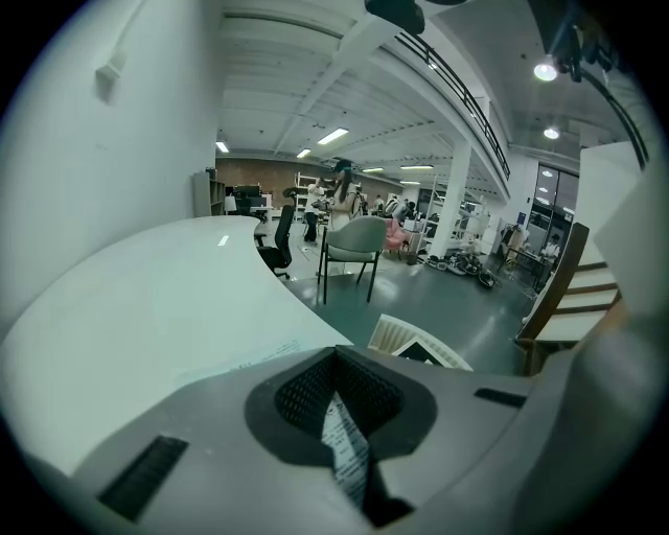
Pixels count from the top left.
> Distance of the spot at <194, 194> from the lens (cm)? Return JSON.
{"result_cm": 97.4}
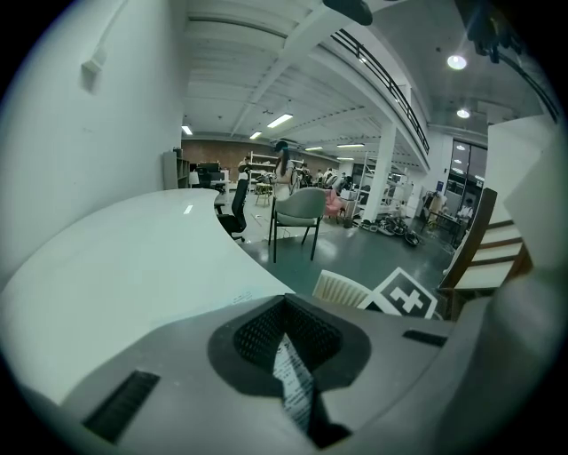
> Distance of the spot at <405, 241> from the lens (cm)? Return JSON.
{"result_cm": 245.3}
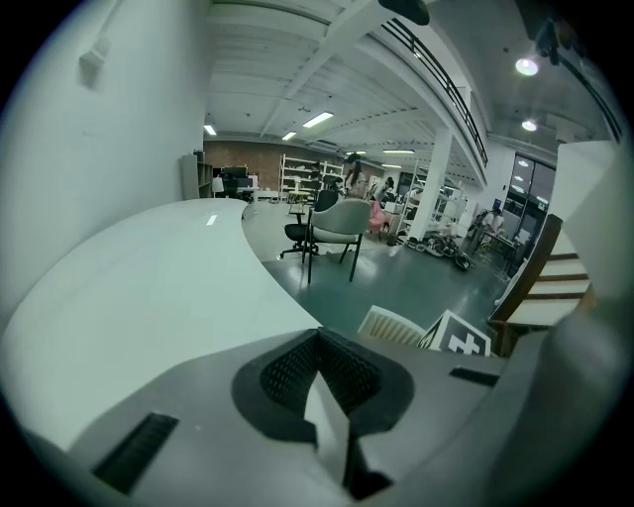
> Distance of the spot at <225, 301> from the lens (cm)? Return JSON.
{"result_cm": 15.1}
